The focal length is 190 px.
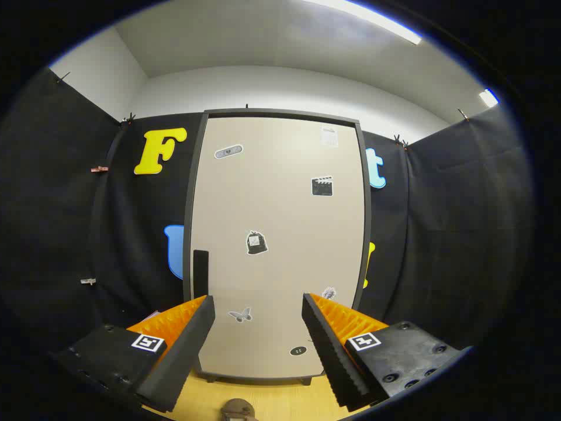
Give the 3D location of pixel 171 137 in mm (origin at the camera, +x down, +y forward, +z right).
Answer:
(-441, 805, -546)

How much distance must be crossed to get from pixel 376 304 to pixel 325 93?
1.65m

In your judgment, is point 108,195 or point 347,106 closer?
point 108,195

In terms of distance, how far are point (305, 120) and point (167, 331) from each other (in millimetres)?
454

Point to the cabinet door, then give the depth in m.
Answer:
(283, 210), 0.349 m

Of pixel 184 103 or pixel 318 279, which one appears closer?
pixel 318 279

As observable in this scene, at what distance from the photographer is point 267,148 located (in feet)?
1.19

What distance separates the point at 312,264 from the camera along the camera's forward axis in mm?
341

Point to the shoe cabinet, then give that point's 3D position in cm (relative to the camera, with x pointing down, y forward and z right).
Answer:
(277, 245), at (7.3, 34.0, -0.4)

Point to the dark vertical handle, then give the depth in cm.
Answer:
(200, 273), 31.4 cm

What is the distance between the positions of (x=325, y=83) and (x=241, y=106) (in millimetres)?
737

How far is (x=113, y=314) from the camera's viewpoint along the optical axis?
0.58 metres

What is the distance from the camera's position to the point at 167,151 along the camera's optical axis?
0.79 m

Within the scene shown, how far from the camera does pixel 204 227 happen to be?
13.08 inches

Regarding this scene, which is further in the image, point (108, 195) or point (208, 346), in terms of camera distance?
point (108, 195)

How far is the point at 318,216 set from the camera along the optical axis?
1.156ft

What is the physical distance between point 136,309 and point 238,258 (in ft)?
2.83

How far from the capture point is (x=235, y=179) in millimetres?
349

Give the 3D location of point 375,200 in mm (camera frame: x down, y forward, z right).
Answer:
(-69, 1024, 557)

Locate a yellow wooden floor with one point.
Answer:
(283, 400)

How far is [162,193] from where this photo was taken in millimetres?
768
